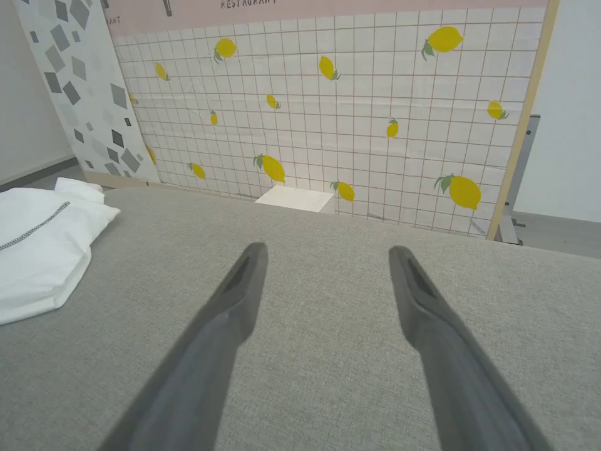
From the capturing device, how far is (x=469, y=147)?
27.82 inches

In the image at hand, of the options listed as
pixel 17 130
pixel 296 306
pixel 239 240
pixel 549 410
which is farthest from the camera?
pixel 17 130

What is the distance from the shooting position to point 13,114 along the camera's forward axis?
1557 mm

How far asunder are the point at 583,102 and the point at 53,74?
179.3cm

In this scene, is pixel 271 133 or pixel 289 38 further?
pixel 271 133

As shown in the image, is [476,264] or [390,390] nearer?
[390,390]

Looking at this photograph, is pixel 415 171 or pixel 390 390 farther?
pixel 415 171

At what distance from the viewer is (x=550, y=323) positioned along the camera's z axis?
0.23m

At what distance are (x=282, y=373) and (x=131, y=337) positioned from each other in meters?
0.13

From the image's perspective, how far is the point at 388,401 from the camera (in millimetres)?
196

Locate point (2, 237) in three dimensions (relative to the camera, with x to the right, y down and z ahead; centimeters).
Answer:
(-34.0, 1.3, 35.8)

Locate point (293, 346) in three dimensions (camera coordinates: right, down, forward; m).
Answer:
(-0.005, 0.093, 0.238)

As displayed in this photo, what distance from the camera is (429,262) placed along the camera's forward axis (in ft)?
1.03

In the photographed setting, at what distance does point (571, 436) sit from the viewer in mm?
167

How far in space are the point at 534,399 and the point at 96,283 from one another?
1.293ft

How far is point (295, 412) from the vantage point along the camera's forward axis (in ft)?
0.65

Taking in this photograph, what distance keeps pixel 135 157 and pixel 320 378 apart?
52.41 inches

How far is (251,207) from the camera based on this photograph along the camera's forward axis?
45.9 centimetres

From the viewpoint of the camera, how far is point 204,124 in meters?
1.04

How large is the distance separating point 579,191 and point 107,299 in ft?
3.56

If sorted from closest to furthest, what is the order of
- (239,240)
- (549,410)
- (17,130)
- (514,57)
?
(549,410) < (239,240) < (514,57) < (17,130)

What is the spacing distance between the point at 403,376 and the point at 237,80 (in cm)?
90.7

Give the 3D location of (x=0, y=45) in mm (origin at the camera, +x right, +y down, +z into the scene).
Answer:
(-1416, -851, 1439)
